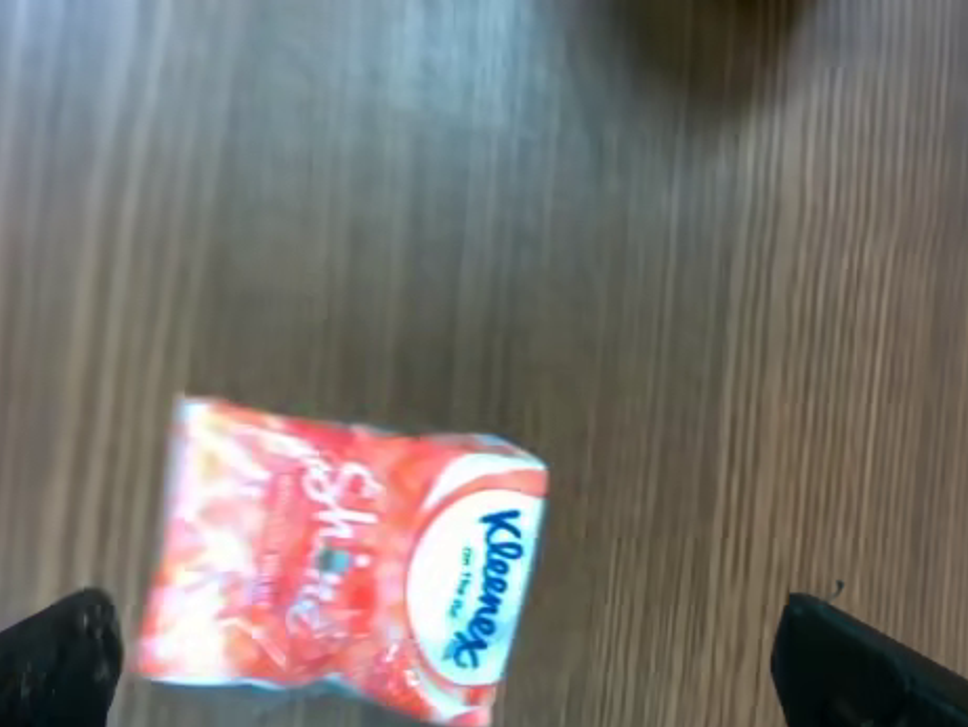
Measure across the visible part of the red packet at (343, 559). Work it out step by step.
Real span ≈ 4.7 cm
Opposite edges: (324, 681), (365, 428)
Apparent span = √((365 − 324)² + (681 − 428)²) = 256 px
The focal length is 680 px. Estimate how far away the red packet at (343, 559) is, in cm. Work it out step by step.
Distance from the camera = focal length × real span ÷ apparent span = 680 × 4.7 ÷ 256 = 12.5 cm
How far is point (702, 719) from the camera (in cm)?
16.2
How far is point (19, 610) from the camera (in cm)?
14.9
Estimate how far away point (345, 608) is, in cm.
12.3
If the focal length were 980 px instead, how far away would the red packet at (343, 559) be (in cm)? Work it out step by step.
Distance from the camera = focal length × real span ÷ apparent span = 980 × 4.7 ÷ 256 = 18.0 cm
